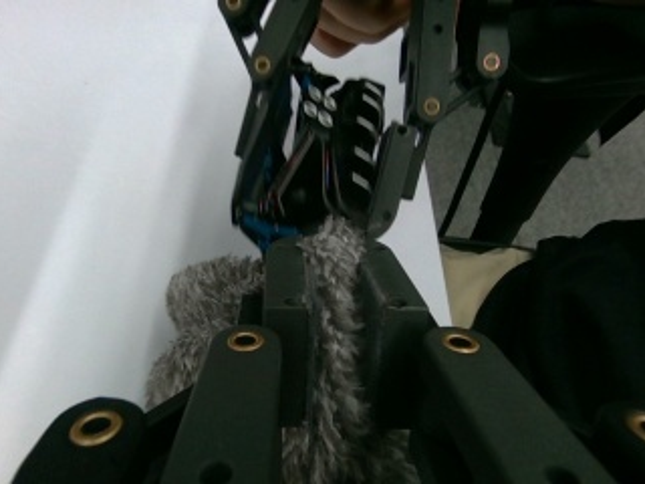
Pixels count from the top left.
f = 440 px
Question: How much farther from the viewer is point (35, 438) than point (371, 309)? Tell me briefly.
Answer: About 10.3 cm.

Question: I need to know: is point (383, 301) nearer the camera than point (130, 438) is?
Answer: no

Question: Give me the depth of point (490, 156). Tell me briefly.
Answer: About 134.0 cm from the camera.

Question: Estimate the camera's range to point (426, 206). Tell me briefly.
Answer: Its depth is about 29.8 cm.

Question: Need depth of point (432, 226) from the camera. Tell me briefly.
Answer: Depth: 29.0 cm.

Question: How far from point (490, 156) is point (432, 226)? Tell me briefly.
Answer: They're about 115.9 cm apart.

